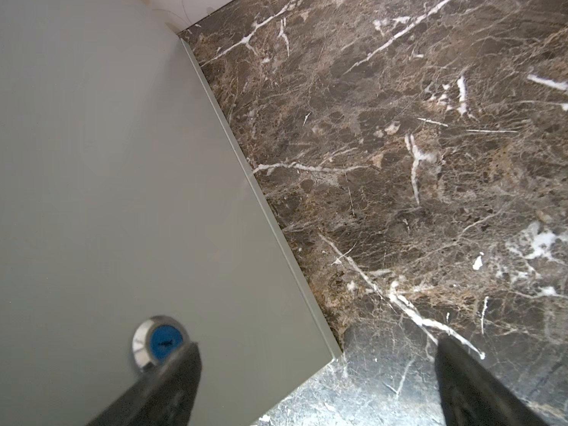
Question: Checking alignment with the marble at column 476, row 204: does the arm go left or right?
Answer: right

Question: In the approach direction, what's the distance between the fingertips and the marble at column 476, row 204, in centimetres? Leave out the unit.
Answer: 14.2

